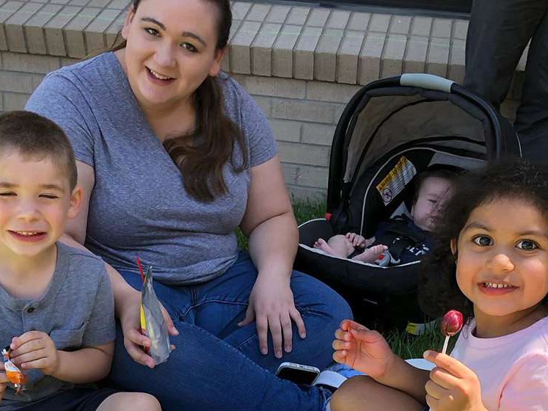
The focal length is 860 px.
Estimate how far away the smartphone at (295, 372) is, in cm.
302.7
